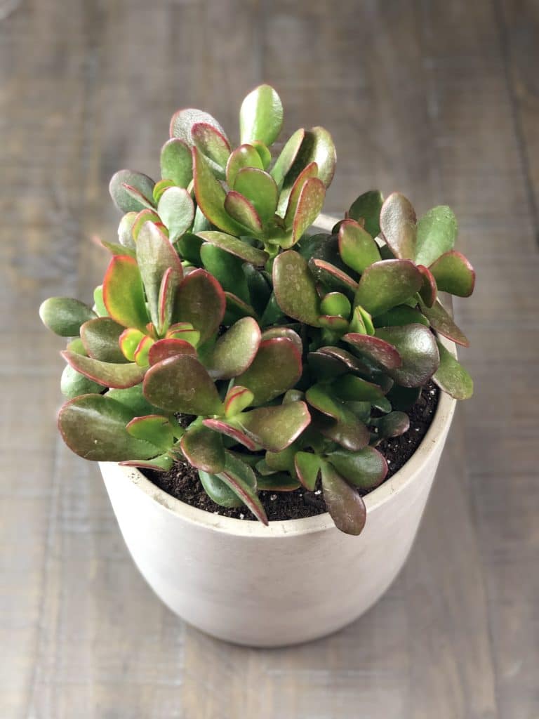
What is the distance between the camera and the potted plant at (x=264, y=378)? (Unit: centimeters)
Measured from the camera, the potted plant at (x=264, y=378) is 52.4 centimeters away.
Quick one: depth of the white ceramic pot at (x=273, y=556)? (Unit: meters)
Relative to the camera, the white ceramic pot at (x=273, y=556) sits at a depth of 0.586 meters.
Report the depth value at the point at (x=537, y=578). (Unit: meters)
The camera sees the point at (x=537, y=578) at a depth of 0.774 meters.
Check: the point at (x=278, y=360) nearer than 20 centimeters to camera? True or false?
false
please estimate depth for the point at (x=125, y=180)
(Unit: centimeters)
Relative to the camera, the point at (x=125, y=180) sits at a depth of 59.1 centimeters.
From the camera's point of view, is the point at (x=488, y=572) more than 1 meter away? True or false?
false
